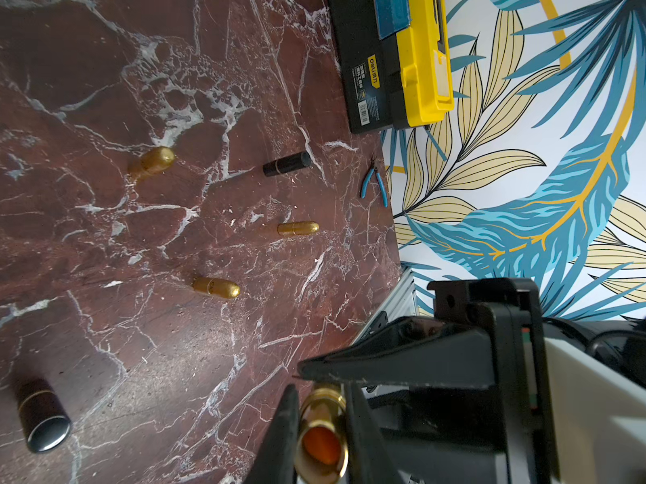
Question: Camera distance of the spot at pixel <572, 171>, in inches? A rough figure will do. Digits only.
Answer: 22

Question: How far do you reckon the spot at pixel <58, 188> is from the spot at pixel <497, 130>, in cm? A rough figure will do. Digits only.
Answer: 75

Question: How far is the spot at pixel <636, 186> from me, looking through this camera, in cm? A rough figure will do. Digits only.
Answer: 51

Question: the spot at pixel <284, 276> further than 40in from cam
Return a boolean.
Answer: false

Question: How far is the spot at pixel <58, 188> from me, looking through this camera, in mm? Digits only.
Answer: 228

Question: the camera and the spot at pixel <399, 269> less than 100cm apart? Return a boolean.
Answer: true

